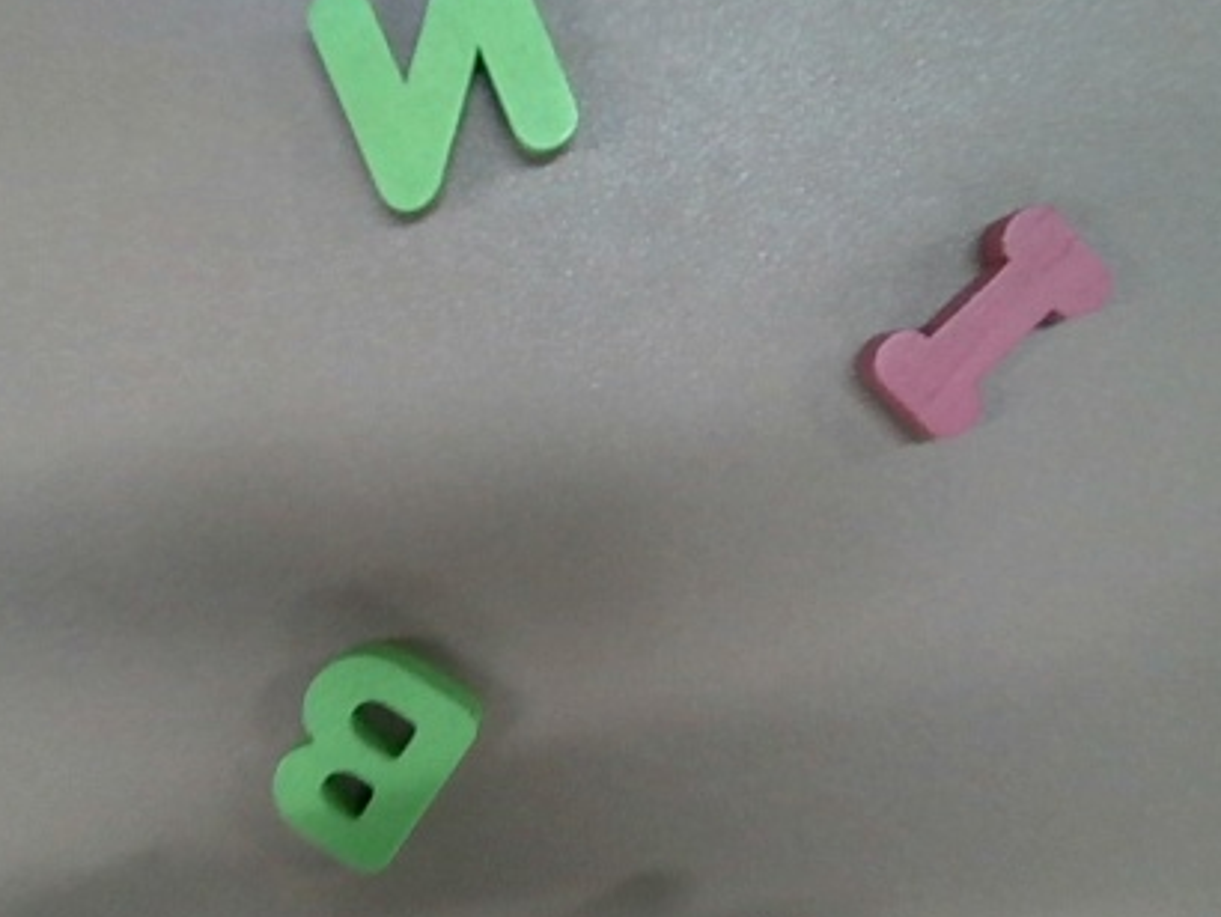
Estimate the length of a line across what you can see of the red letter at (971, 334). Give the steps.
Actual size ≈ 3.4 cm
Endpoints: (890, 409), (1079, 236)
Size in pixels = √((1079 - 890)² + (409 - 236)²) = 256 px
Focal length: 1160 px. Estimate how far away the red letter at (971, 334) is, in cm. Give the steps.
Distance from the camera = focal length · actual size / size in pixels = 1160 · 3.4 / 256 = 15.4 cm
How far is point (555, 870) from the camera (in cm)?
18.1
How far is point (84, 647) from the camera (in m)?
0.179
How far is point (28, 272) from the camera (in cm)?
16.9
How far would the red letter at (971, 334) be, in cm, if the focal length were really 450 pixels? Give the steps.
Distance from the camera = focal length · actual size / size in pixels = 450 · 3.4 / 256 = 6.0 cm
